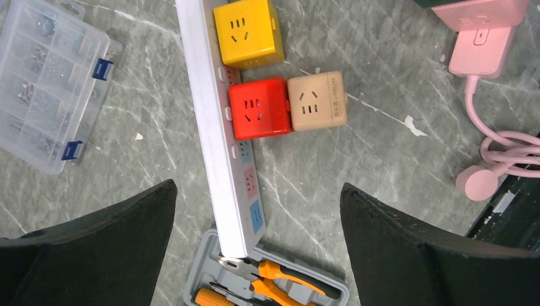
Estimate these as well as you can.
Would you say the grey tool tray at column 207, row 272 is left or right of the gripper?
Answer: The lateral correction needed for the grey tool tray at column 207, row 272 is to the left.
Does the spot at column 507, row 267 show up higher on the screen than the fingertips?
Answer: No.
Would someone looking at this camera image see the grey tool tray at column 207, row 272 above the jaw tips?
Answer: No.
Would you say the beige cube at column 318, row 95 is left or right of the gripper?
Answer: The lateral correction needed for the beige cube at column 318, row 95 is to the right.
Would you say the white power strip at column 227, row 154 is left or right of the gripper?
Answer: The lateral correction needed for the white power strip at column 227, row 154 is to the left.
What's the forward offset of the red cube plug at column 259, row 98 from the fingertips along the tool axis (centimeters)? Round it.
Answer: For the fingertips to be even with the red cube plug at column 259, row 98, the arm must advance 14cm.
